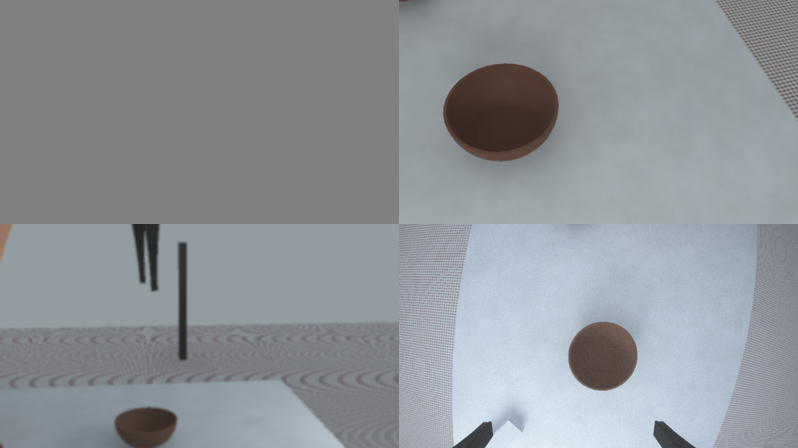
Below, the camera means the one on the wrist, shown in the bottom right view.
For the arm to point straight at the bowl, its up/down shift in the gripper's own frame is 0.7 centimeters up.
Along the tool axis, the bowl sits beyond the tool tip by 29.7 centimeters.
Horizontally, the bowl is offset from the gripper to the right.
